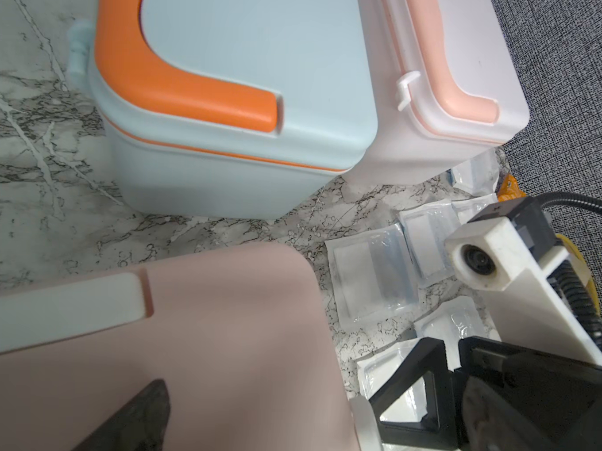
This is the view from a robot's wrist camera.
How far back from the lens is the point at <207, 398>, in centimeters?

In this image, the depth of the point at <207, 398> is roughly 9.9 cm.

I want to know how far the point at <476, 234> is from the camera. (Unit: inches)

The range from the camera to the point at <476, 234> is 5.4 in.

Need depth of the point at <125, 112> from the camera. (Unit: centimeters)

From where the picture was taken, the point at <125, 112> is about 12.9 cm away.

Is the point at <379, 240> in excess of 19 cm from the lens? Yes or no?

yes

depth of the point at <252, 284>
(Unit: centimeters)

In camera coordinates, the point at <252, 284> has a depth of 11.5 cm.

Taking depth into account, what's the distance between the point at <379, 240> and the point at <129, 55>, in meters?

The distance separating the point at <379, 240> and the point at <129, 55> is roughly 0.297 m.

